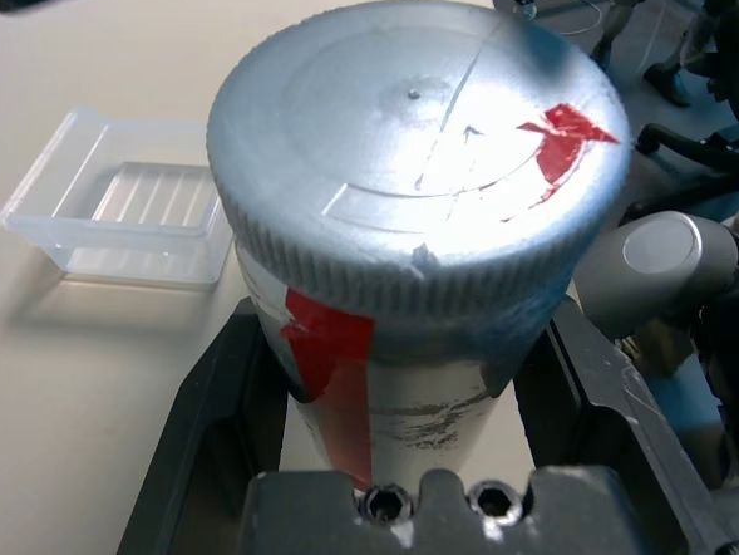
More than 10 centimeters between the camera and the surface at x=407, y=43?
no
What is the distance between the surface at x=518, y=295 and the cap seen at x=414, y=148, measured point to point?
2.5 centimeters
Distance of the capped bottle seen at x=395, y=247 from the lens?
6.1 centimeters
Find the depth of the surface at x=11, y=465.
20.1 centimeters
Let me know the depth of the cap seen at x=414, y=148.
7.1 centimeters
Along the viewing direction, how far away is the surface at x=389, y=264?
6.0 centimeters
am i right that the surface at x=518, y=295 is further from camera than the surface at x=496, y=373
no
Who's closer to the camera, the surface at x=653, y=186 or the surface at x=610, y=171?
the surface at x=610, y=171
